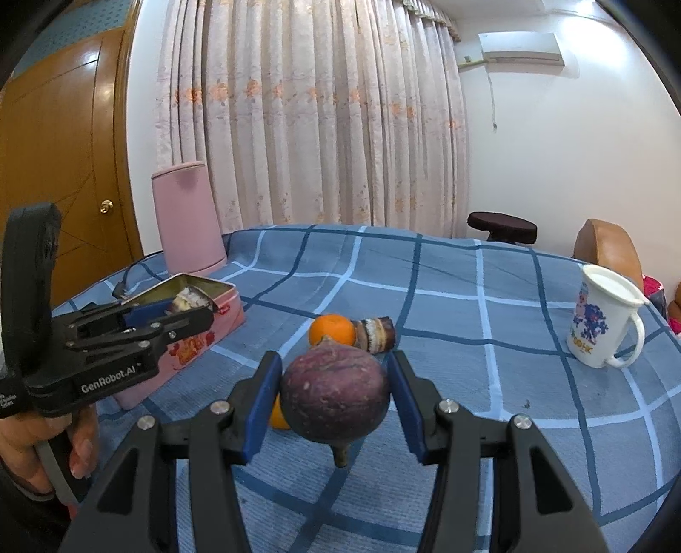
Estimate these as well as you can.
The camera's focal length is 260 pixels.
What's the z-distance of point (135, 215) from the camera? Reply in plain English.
The range from the camera to point (135, 215) is 89.9 cm.
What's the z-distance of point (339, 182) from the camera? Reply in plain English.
The range from the camera to point (339, 182) is 141.8 cm.
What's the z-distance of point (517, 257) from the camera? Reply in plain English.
The range from the camera to point (517, 257) is 34.1 cm.
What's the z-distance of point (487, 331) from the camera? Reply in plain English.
The range from the camera to point (487, 331) is 26.4 cm.
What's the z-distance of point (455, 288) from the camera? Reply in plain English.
The range from the camera to point (455, 288) is 35.5 cm.
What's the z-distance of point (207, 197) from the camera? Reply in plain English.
The range from the camera to point (207, 197) is 45.4 cm.
